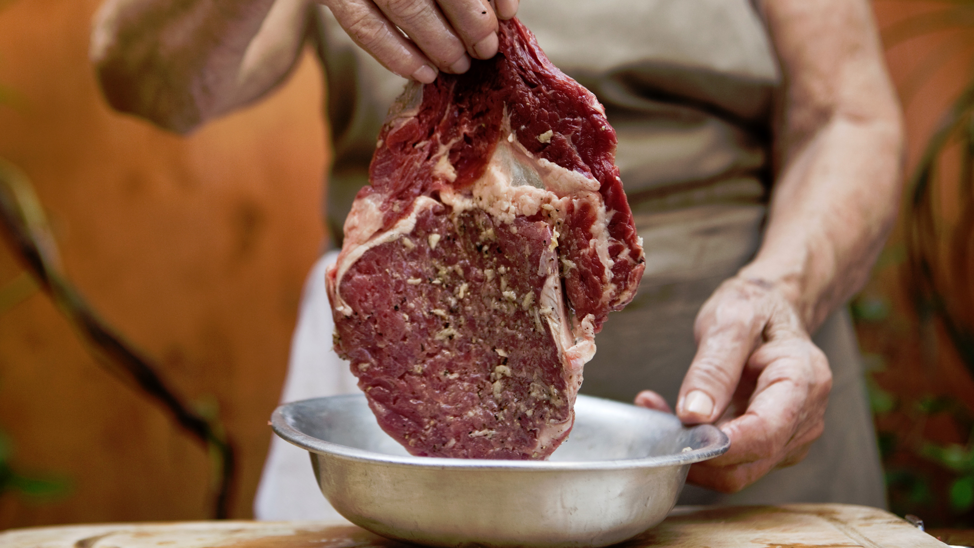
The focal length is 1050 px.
- estimated depth of the large cut of beef @ 486,258: 60 cm
- the large cut of beef @ 486,258 - width: 17 cm
- range to the stainless steel bowl rim @ 497,464: 51 cm
- the large cut of beef @ 486,258 estimated length: 25 cm
- the stainless steel bowl rim @ 497,464 span: 23 cm
